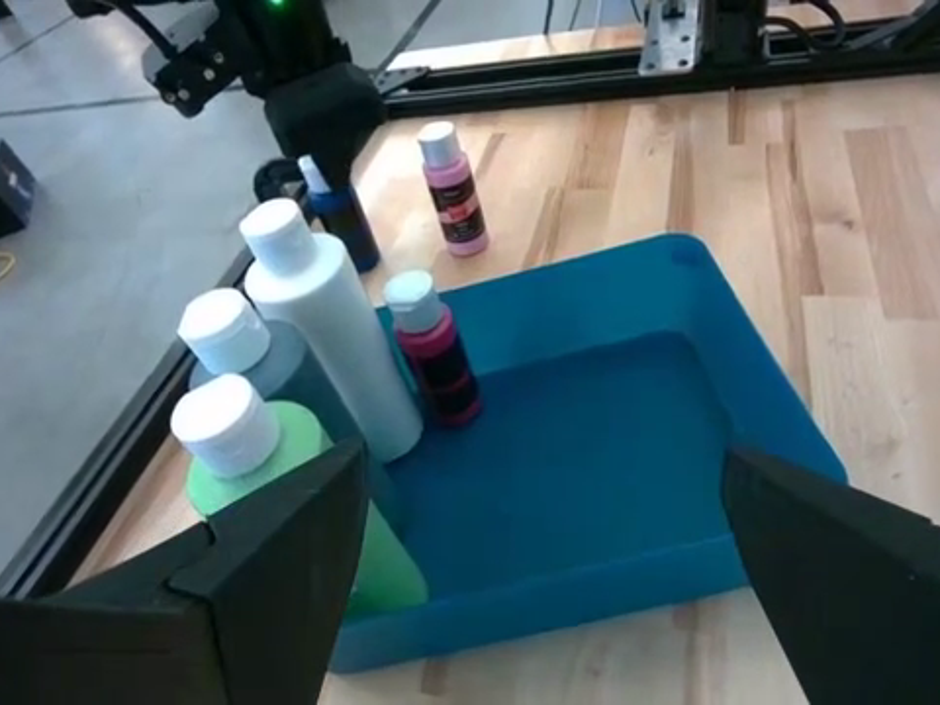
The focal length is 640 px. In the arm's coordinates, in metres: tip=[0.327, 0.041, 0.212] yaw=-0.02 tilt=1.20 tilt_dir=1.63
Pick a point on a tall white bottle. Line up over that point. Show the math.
Tall white bottle: pixel (302, 284)
Where the gripper would land: below the image
Offset right in the image ≈ -0.106 m
Offset up in the image ≈ 0.162 m
Image right, in the arm's axes = (cos(yaw), sin(yaw)) = (cos(-0.02), sin(-0.02)) = (1.000, -0.020)
Image up, in the arm's axes = (-sin(yaw), cos(yaw)) = (0.020, 1.000)
Move = offset right × image right + offset up × image up = -0.106 × (1.000, -0.020) + 0.162 × (0.020, 1.000) = (-0.103, 0.164) m
Target = tip + move = (0.327, 0.041) + (-0.103, 0.164) = (0.224, 0.205) m
Length of the move = √((-0.103)² + 0.164²) = 0.194 m
Lined up to begin with (within 0.02 m)? 0.194 ≥ 0.02, so no
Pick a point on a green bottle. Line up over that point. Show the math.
Green bottle: pixel (251, 439)
Where the gripper would land: below the image
Offset right in the image ≈ -0.097 m
Offset up in the image ≈ 0.065 m
Image right, in the arm's axes = (cos(yaw), sin(yaw)) = (cos(-0.02), sin(-0.02)) = (1.000, -0.020)
Image up, in the arm's axes = (-sin(yaw), cos(yaw)) = (0.020, 1.000)
Move = offset right × image right + offset up × image up = -0.097 × (1.000, -0.020) + 0.065 × (0.020, 1.000) = (-0.096, 0.067) m
Target = tip + move = (0.327, 0.041) + (-0.096, 0.067) = (0.231, 0.108) m
Length of the move = √((-0.096)² + 0.067²) = 0.117 m
Lined up to begin with (within 0.02 m)? 0.117 ≥ 0.02, so no
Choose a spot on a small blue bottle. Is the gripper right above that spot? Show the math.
Small blue bottle: pixel (337, 208)
Where the gripper would land: below the image
Offset right in the image ≈ -0.148 m
Offset up in the image ≈ 0.356 m
Image right, in the arm's axes = (cos(yaw), sin(yaw)) = (cos(-0.02), sin(-0.02)) = (1.000, -0.020)
Image up, in the arm's axes = (-sin(yaw), cos(yaw)) = (0.020, 1.000)
Move = offset right × image right + offset up × image up = -0.148 × (1.000, -0.020) + 0.356 × (0.020, 1.000) = (-0.141, 0.359) m
Target = tip + move = (0.327, 0.041) + (-0.141, 0.359) = (0.186, 0.400) m
Length of the move = √((-0.141)² + 0.359²) = 0.386 m
Lined up (within 0.02 m)? 0.386 ≥ 0.02, so no
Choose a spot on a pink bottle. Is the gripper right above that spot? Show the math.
Pink bottle: pixel (447, 165)
Where the gripper would land: below the image
Offset right in the image ≈ -0.060 m
Offset up in the image ≈ 0.356 m
Image right, in the arm's axes = (cos(yaw), sin(yaw)) = (cos(-0.02), sin(-0.02)) = (1.000, -0.020)
Image up, in the arm's axes = (-sin(yaw), cos(yaw)) = (0.020, 1.000)
Move = offset right × image right + offset up × image up = -0.060 × (1.000, -0.020) + 0.356 × (0.020, 1.000) = (-0.053, 0.357) m
Target = tip + move = (0.327, 0.041) + (-0.053, 0.357) = (0.274, 0.398) m
Length of the move = √((-0.053)² + 0.357²) = 0.361 m
Lined up (within 0.02 m)? 0.361 ≥ 0.02, so no
